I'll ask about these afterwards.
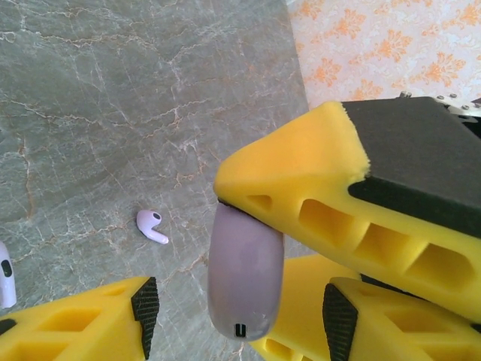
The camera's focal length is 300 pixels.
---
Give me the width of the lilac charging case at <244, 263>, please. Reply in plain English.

The physical width of the lilac charging case at <244, 263> comes out to 1.9 cm.

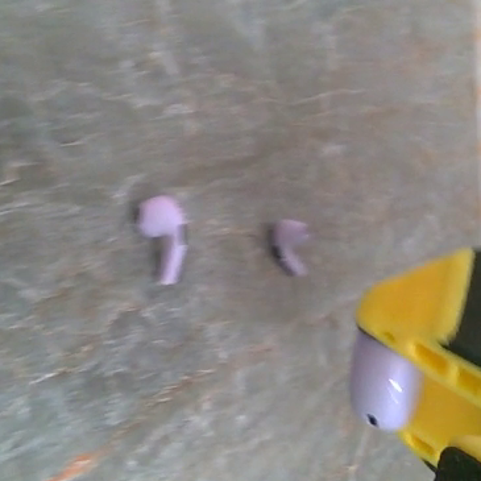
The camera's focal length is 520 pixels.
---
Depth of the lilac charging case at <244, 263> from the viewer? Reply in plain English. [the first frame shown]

From where the picture was taken, the lilac charging case at <244, 263> is about 7.2 cm away.

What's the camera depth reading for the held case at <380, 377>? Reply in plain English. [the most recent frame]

Looking through the camera, the held case at <380, 377> is about 17.3 cm away.

